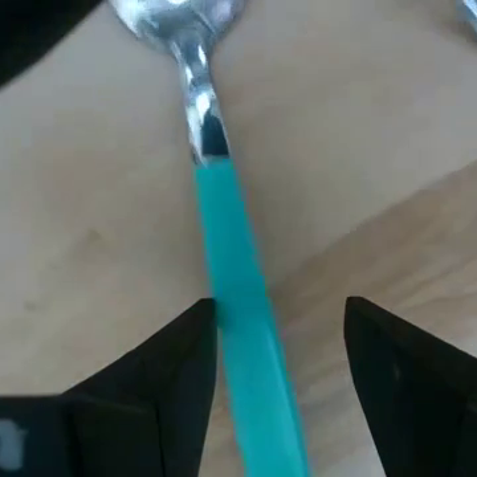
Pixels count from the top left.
The distance separating the teal-handled spoon seen at (233, 265) from the fingertips is 0.8 inches.
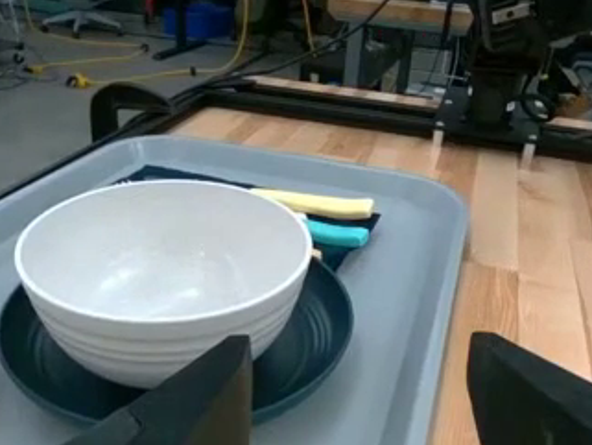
The distance separating the tray seen at (428, 362) from the fingertips is 9.2 inches.
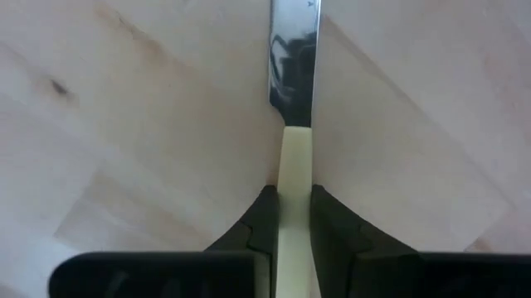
The distance separating the blade from the fingertips is 2.1 inches.
